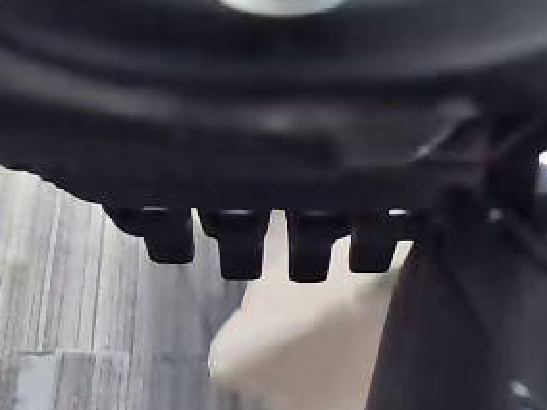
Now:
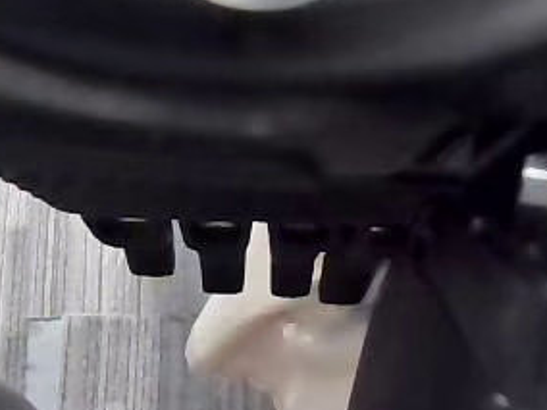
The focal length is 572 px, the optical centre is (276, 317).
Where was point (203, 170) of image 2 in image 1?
on the gripper
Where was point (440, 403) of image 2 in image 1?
on the gripper
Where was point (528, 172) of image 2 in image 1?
moved
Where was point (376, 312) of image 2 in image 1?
on the gripper
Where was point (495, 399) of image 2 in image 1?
on the gripper
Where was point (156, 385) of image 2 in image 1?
out of view
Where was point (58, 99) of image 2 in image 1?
on the gripper
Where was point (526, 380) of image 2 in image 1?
on the gripper
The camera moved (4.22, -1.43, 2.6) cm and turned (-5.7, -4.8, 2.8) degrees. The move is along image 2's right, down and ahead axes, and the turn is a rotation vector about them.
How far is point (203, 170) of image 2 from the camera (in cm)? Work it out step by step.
Same point in image 1: it moves with the camera, so can't triangulate
Depth ≈ 6.2 cm
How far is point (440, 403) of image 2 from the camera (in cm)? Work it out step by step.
Same point in image 1: it moves with the camera, so can't triangulate
Depth ≈ 5.4 cm
